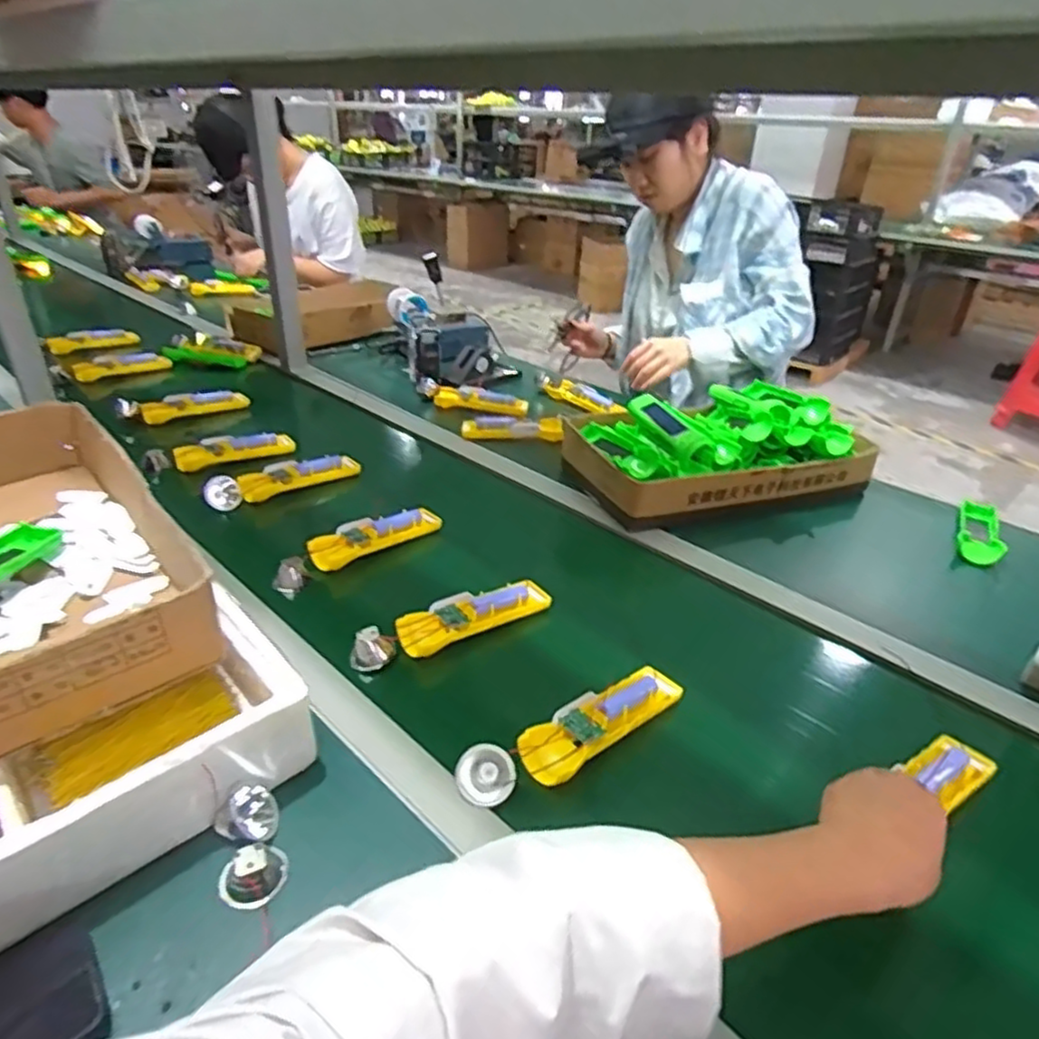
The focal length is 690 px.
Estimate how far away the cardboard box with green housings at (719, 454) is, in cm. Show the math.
Edge pixels: (569, 472), (850, 427)
Actual size ≈ 41.3 cm
Size in pixels = √((850 − 569)² + (472 − 427)²) = 285 px
Depth = focal length × actual size / size in pixels = 690 × 41.3 / 285 = 100.0 cm
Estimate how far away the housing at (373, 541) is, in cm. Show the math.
Edge pixels: (310, 560), (432, 512)
Actual size ≈ 16.2 cm
Size in pixels = √((432 − 310)² + (560 − 512)²) = 131 px
Depth = focal length × actual size / size in pixels = 690 × 16.2 / 131 = 85.3 cm
